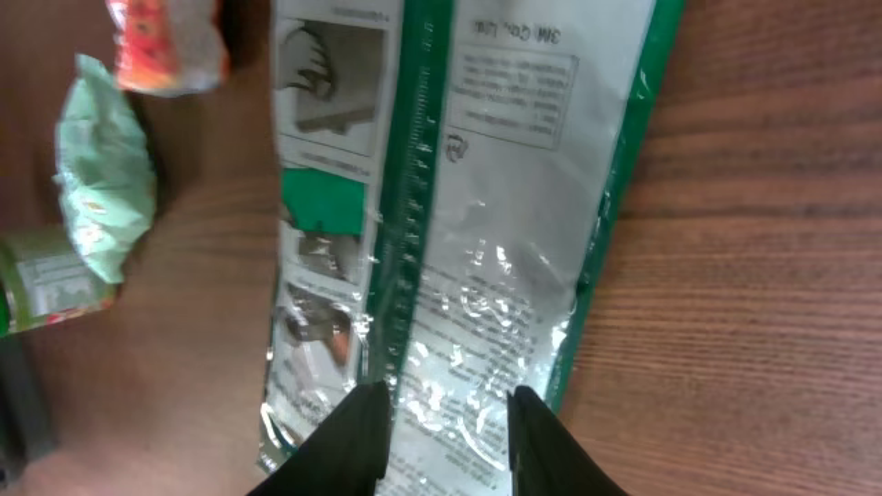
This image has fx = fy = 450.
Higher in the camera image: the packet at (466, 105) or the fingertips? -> The packet at (466, 105).
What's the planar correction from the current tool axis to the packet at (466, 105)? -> Right by 0.3 inches / up by 2.2 inches.
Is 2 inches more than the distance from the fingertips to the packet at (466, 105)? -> No.
